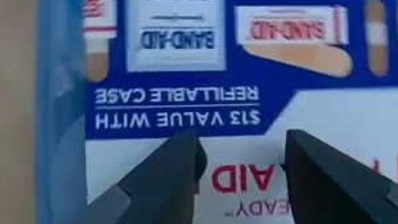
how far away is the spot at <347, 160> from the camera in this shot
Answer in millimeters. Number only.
86

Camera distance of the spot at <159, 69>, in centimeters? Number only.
10.3

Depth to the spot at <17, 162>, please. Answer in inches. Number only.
5.5

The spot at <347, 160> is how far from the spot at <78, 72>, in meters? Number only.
0.063

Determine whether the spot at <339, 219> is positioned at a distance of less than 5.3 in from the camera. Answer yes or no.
Yes

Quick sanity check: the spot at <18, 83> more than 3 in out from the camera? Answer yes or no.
Yes

